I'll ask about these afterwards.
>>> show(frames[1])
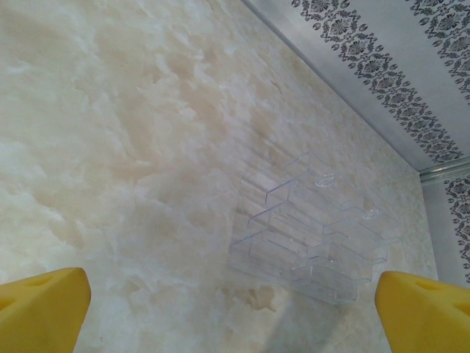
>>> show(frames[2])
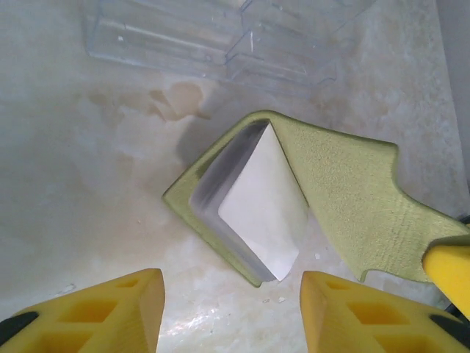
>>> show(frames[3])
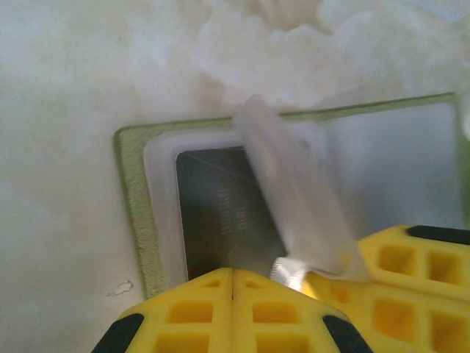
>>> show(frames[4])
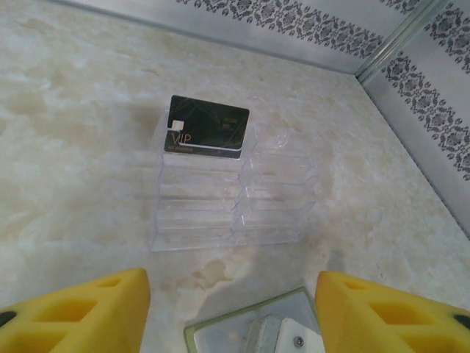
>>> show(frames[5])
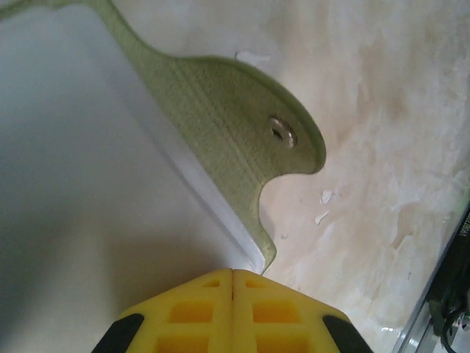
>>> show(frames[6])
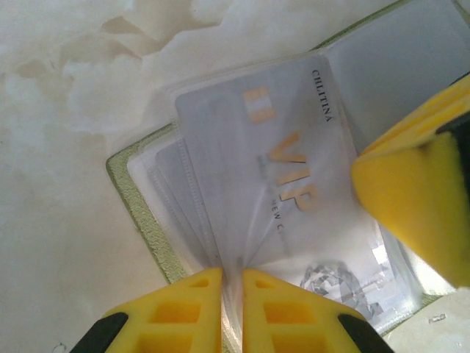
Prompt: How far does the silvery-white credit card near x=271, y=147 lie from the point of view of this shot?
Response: 3.8 inches.

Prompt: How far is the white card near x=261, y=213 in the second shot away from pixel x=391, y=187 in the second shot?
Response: 2.7 inches.

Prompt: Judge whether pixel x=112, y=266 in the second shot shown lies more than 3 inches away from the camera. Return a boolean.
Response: True

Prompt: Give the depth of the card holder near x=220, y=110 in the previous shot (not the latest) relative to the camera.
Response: 3.7 inches.

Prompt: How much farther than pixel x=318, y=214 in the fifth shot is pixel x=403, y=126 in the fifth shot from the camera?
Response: 1.9 inches.

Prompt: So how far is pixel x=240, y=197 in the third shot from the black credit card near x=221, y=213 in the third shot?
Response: 0.4 inches.

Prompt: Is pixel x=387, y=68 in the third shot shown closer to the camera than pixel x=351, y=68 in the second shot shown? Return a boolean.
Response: True

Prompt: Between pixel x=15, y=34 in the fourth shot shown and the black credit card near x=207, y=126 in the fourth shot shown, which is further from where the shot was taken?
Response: Pixel x=15, y=34 in the fourth shot shown.

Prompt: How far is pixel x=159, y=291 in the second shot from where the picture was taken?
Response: 3.5 inches.

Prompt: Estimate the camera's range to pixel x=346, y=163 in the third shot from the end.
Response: 21.2 inches.

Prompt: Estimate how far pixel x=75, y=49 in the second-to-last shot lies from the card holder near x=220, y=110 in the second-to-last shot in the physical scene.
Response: 1.7 inches.

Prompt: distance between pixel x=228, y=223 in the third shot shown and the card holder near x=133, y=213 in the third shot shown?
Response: 1.3 inches.

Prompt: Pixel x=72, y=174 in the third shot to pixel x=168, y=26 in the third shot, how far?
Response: 2.2 inches.

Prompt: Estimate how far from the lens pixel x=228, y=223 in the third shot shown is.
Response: 4.2 inches.

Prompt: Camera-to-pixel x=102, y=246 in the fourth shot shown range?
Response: 10.8 inches.

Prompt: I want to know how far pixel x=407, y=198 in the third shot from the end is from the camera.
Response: 22.4 inches.

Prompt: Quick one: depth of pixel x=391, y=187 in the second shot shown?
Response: 5.4 inches.

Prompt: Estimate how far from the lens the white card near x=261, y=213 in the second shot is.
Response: 6.6 inches.

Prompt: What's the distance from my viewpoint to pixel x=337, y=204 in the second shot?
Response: 6.0 inches.

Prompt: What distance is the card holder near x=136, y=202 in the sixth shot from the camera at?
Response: 4.2 inches.

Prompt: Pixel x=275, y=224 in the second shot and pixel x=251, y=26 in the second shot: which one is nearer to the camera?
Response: Pixel x=275, y=224 in the second shot.

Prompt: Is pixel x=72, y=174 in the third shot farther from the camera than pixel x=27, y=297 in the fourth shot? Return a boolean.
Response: False

